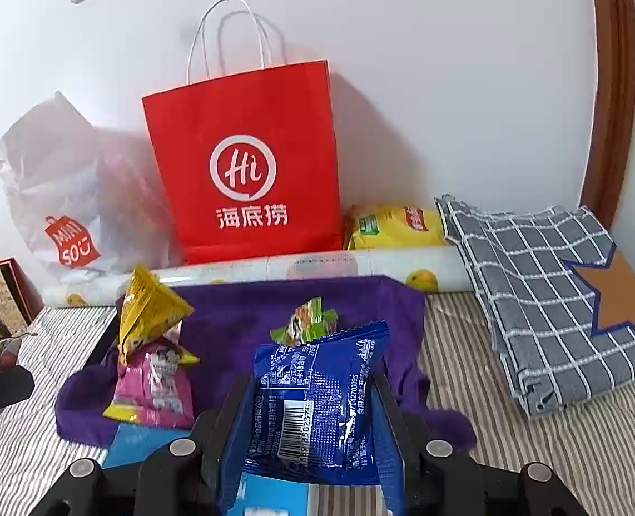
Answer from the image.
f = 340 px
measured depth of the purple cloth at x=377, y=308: 14 inches
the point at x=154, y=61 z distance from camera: 16 inches
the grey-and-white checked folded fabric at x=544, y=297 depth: 13 inches
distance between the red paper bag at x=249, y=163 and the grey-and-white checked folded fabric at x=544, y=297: 15 inches
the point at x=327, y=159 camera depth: 15 inches
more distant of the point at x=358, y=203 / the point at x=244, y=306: the point at x=358, y=203
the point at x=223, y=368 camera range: 13 inches
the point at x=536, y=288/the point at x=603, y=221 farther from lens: the point at x=603, y=221
